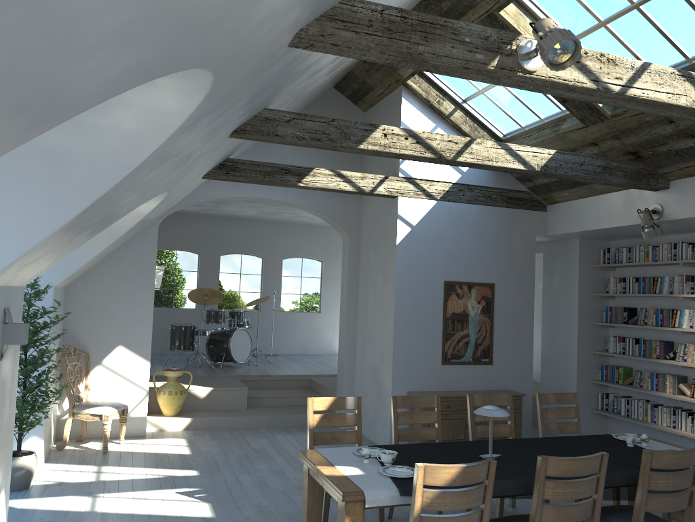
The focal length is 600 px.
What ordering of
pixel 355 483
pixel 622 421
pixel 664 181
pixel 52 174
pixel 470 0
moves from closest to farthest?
pixel 52 174 < pixel 355 483 < pixel 470 0 < pixel 664 181 < pixel 622 421

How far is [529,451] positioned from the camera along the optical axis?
14.6ft

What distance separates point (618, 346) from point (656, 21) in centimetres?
442

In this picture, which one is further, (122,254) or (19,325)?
(122,254)

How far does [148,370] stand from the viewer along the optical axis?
7539 millimetres

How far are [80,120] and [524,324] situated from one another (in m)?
6.39

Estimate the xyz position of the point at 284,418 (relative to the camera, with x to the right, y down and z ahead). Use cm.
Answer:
(-88, 218, 836)

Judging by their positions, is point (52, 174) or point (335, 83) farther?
point (335, 83)

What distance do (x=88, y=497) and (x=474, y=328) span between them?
4728mm

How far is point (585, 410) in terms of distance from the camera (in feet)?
27.0

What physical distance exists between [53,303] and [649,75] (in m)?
5.67

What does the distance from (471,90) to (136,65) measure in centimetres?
622

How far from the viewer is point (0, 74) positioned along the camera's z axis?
117 cm

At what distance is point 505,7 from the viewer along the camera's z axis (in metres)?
5.43

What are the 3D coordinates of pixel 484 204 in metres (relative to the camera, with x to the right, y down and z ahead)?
(1.79, -0.74, 7.84)

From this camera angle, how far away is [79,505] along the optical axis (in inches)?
199

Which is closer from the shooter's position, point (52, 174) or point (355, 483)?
point (52, 174)

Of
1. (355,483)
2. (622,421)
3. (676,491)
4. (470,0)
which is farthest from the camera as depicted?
(622,421)

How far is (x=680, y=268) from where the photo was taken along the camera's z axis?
7.39 m

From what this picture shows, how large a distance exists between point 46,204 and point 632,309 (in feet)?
23.7

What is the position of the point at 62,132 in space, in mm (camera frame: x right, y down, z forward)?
(-1403, -629, 2958)

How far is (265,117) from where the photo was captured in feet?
16.0

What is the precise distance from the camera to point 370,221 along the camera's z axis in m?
8.24
